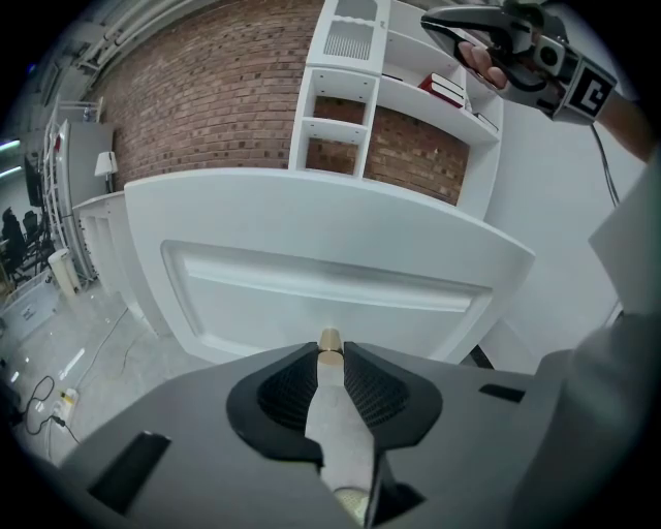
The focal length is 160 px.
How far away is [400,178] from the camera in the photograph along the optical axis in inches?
32.32

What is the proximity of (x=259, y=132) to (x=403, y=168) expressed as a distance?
0.87 metres

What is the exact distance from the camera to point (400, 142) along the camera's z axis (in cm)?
72.2

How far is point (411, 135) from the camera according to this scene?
2.291 ft

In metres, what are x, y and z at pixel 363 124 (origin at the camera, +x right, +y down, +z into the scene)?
(0.157, -0.705, 0.610)

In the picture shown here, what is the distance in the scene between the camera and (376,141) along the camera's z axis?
28.58 inches

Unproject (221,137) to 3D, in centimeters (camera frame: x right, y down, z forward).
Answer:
(-68.0, -79.3, 68.0)

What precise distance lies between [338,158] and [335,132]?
8.66 inches

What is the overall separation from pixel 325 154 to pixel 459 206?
90.2 centimetres

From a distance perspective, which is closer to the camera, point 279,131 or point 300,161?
point 300,161

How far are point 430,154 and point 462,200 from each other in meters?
0.36

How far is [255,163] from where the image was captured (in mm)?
778

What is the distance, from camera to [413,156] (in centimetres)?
75.6

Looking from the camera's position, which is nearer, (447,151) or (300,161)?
(300,161)

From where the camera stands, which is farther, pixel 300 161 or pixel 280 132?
pixel 280 132

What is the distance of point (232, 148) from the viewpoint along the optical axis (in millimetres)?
720

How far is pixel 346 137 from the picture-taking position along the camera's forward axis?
1.972 feet
